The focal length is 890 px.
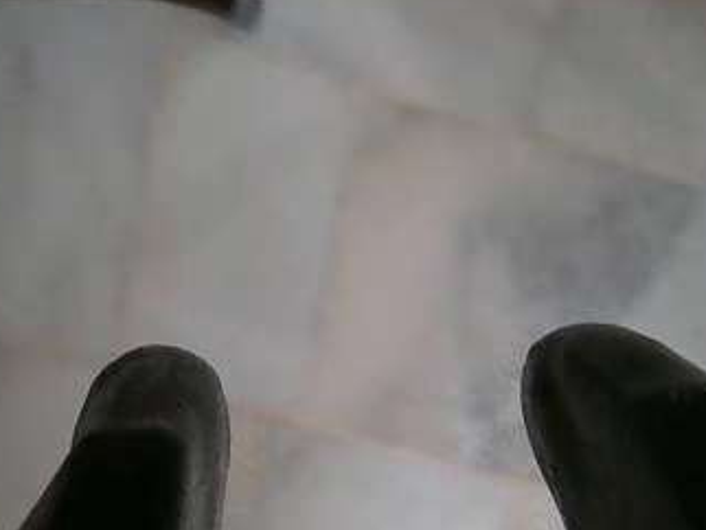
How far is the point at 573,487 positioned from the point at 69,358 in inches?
23.26

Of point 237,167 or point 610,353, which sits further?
point 237,167

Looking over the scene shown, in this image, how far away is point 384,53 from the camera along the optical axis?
2.258ft

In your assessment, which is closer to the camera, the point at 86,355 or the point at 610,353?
the point at 610,353

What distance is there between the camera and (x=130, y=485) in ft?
0.215

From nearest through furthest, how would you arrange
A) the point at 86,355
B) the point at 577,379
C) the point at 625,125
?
the point at 577,379 → the point at 86,355 → the point at 625,125

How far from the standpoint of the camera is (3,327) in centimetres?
63.1

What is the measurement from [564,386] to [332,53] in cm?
61.6

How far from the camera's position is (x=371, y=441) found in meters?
0.640

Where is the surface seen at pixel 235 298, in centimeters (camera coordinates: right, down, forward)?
(-8.6, 2.6, 64.9)

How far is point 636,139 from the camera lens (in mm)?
696

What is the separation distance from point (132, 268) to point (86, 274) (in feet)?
0.113

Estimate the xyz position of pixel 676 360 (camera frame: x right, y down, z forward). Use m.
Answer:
(0.032, 0.010, 0.090)

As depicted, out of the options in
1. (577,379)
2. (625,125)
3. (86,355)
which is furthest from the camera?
(625,125)

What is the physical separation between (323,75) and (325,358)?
0.698 ft

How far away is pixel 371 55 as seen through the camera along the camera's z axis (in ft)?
2.254

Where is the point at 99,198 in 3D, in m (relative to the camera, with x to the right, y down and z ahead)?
(-0.188, -0.049, 0.652)

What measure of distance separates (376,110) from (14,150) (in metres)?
0.273

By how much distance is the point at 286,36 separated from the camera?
0.684 meters

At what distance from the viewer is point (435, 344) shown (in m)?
0.656

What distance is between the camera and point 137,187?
25.82 inches

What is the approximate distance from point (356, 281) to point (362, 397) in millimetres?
86
